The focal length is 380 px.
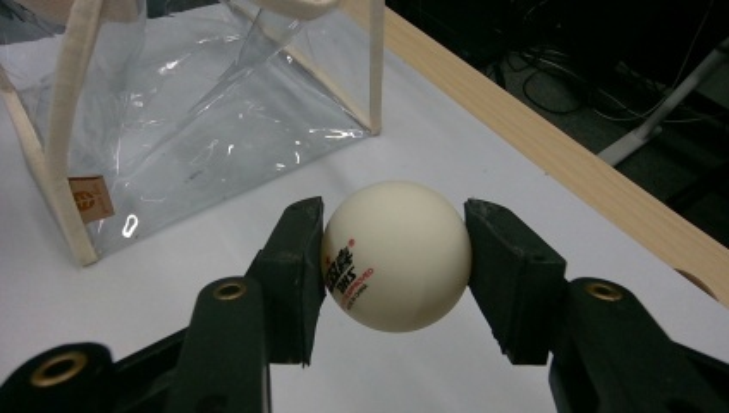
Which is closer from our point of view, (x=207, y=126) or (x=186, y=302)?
(x=186, y=302)

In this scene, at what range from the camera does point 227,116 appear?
33.8 cm

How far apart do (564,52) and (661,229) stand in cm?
168.2

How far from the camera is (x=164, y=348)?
0.06 metres

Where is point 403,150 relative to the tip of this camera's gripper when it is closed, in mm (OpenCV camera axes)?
(27, -57, 226)

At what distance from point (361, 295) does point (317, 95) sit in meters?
0.32

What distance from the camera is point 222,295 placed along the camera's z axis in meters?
0.07

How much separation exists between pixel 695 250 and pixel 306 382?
1.169 ft

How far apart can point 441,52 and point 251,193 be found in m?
0.33

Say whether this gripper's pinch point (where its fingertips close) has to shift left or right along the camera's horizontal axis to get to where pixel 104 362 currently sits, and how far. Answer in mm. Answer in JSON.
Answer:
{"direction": "left", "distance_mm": 47}

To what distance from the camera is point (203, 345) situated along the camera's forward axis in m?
0.05

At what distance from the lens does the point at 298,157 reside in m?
0.32

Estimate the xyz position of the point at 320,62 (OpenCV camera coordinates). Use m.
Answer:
(-0.046, -0.154, 0.401)

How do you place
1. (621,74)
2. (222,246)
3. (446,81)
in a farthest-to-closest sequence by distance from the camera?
1. (621,74)
2. (446,81)
3. (222,246)

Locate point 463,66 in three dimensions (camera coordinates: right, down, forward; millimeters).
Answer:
(126, -177, 472)

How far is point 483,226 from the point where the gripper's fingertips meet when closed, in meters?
0.03

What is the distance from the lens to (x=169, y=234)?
260 millimetres

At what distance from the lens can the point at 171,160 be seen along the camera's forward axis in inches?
11.80

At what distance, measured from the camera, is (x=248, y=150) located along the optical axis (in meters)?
0.32

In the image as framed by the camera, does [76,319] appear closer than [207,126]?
Yes

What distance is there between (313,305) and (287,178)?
234mm

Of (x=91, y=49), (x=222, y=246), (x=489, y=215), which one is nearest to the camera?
(x=489, y=215)

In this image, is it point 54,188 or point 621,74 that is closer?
point 54,188

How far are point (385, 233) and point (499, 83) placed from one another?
163.4 centimetres

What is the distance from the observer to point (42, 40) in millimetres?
364

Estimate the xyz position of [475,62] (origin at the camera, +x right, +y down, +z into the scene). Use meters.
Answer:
(0.468, -0.600, 1.564)

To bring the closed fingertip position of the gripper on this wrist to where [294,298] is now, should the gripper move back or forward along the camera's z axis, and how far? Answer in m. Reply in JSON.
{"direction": "back", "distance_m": 0.042}
